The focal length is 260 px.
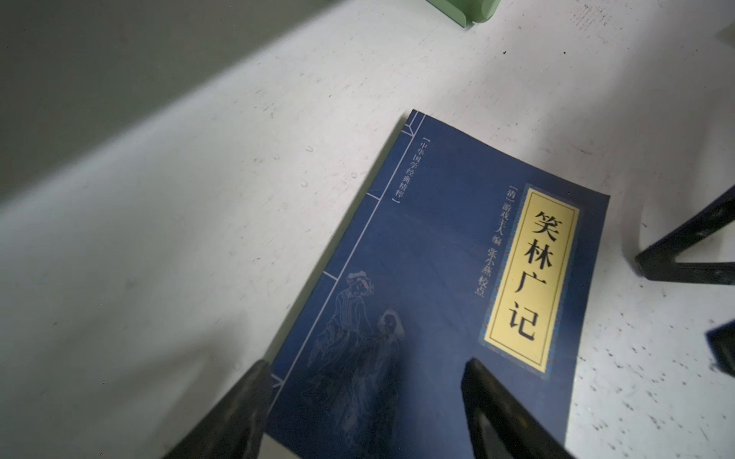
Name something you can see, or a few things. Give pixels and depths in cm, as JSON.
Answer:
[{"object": "cover", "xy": [438, 278], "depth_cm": 13.6}]

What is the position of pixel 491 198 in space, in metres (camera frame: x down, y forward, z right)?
(-0.014, 0.154, 0.075)

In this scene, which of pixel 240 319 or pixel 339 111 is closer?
pixel 240 319

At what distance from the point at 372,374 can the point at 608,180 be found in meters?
0.20

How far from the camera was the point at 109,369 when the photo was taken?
4.74 inches

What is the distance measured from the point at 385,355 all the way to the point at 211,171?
139 millimetres

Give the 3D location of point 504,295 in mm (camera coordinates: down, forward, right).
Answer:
(35, 135, 73)

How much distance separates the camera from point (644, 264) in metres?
0.16

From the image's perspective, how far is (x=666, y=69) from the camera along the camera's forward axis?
22.6 centimetres

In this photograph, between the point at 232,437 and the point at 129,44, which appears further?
the point at 129,44

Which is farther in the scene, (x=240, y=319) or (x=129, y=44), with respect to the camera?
(x=129, y=44)

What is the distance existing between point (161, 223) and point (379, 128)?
14.2 cm

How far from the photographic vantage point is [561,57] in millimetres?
218

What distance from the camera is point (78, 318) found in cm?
12.6

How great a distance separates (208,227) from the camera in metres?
0.14

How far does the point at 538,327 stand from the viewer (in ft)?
0.43

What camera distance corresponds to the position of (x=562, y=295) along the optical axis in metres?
0.14

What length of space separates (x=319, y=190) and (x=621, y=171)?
0.21 m
